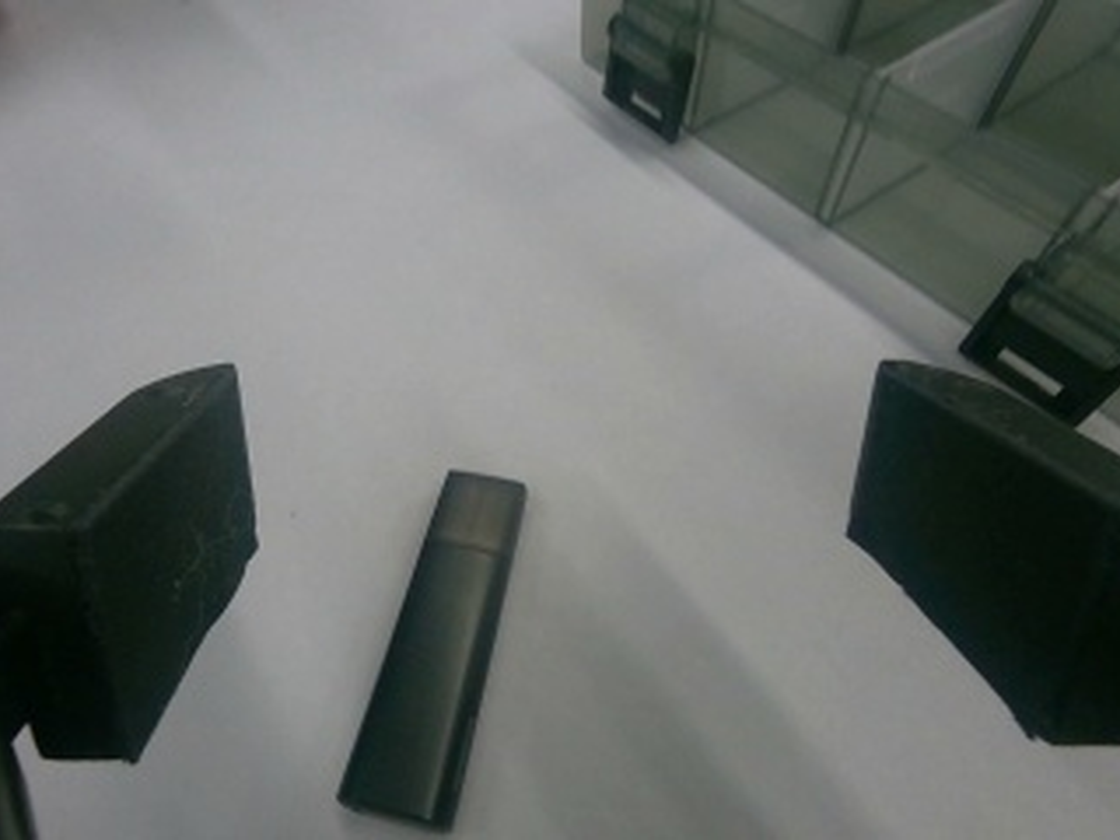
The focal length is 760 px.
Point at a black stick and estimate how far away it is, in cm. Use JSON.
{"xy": [439, 645], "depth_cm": 12.6}
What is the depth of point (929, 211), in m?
0.159
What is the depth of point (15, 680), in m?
0.064
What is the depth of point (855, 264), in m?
0.182
